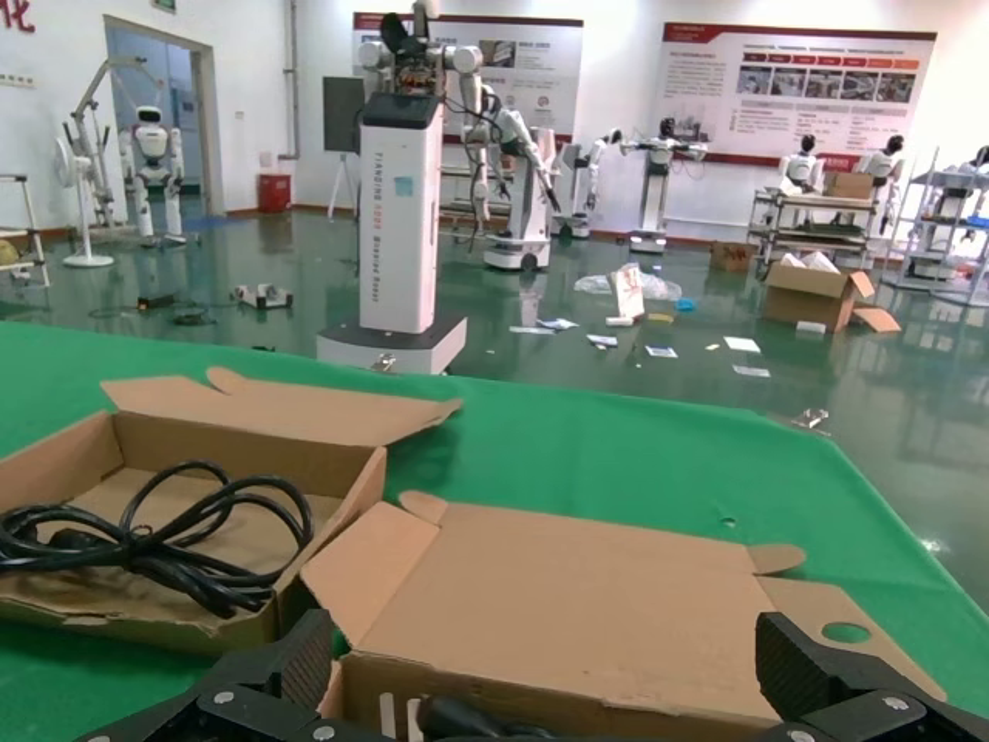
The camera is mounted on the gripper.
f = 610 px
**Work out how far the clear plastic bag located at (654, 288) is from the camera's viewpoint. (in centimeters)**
489cm.

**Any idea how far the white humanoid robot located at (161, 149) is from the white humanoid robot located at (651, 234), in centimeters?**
486cm.

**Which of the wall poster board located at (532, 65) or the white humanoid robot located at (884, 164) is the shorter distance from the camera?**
The white humanoid robot.

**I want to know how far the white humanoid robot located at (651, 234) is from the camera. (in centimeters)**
665cm.

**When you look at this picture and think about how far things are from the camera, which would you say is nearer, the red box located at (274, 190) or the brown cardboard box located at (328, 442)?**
The brown cardboard box.

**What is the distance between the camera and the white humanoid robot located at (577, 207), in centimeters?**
680cm.

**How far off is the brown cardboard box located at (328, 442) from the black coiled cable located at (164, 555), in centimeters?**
15cm.

